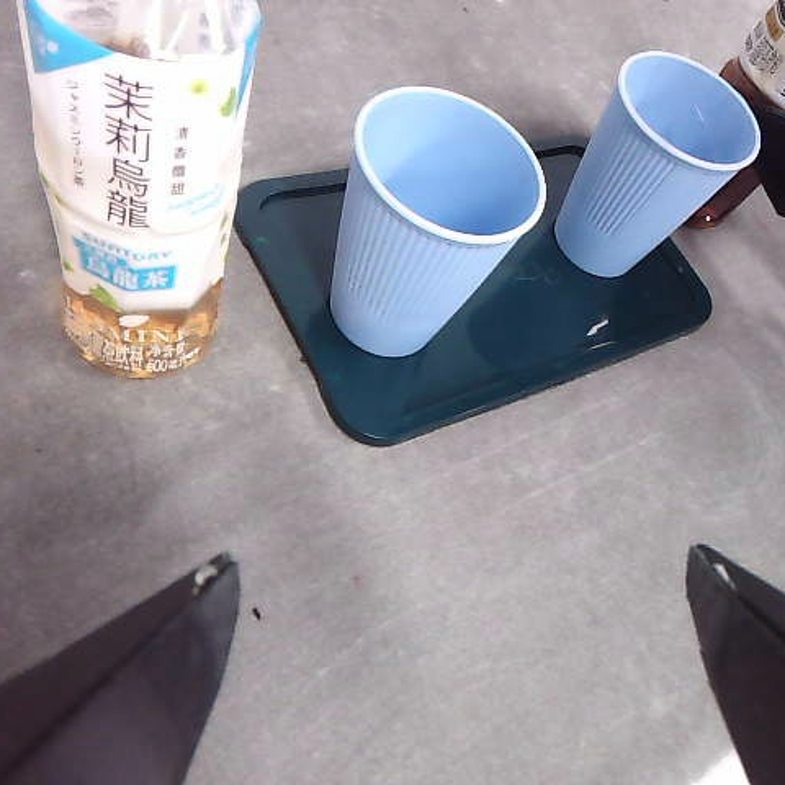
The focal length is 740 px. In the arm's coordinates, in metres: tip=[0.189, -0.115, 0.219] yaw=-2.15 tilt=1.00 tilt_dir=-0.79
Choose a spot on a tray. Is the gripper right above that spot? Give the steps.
Tray: pixel (421, 403)
Spot straight below the gripper: (308, 764)
Error right in the picture: about 0.036 m
Error up in the picture: about 0.163 m
Picture right, in the arm's axes = (cos(yaw), sin(yaw)) = (cos(-2.15), sin(-2.15)) = (-0.547, -0.837)
Picture up, in the arm's axes = (-sin(yaw), cos(yaw)) = (0.837, -0.547)
Move = error right * picture right + error up * picture up = 0.036 * (-0.547, -0.837) + 0.163 * (0.837, -0.547) = (0.117, -0.119) m
Goal = tip + move = (0.189, -0.115) + (0.117, -0.119) = (0.306, -0.234) m
Distance to move = sqrt(0.117^2 + (-0.119)^2) = 0.167 m
Lined up (within 0.02 m)? 0.167 >= 0.02, so no
